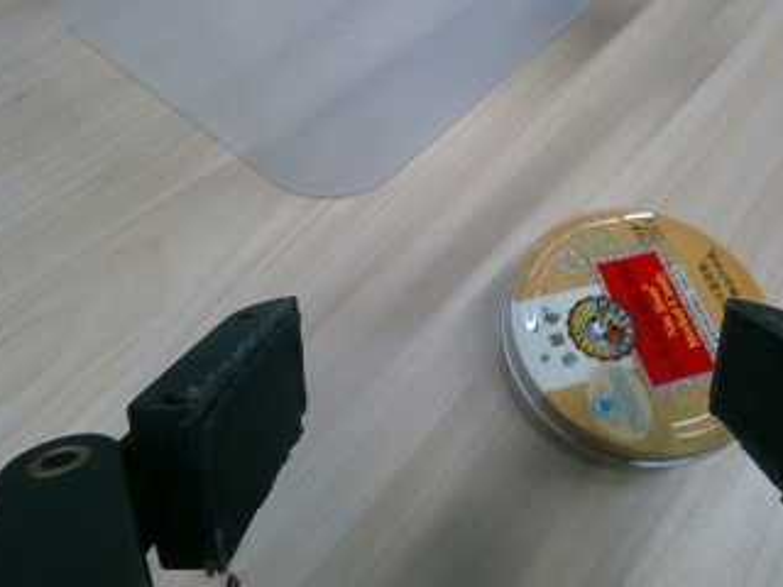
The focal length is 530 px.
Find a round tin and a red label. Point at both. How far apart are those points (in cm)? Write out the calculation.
Round tin: pixel (625, 282), depth ≈ 14.1 cm
Red label: pixel (674, 353), depth ≈ 13.2 cm
Difference across the image ≈ 2.0 cm
Depth difference = 14.1 - 13.2 = 0.9 cm
Distance = √(difference across the image² + depth difference²) = √(2.0² + 0.9²) = 2.2 cm
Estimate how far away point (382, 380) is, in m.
0.15
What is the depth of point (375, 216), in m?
0.18
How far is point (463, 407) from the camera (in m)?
0.15
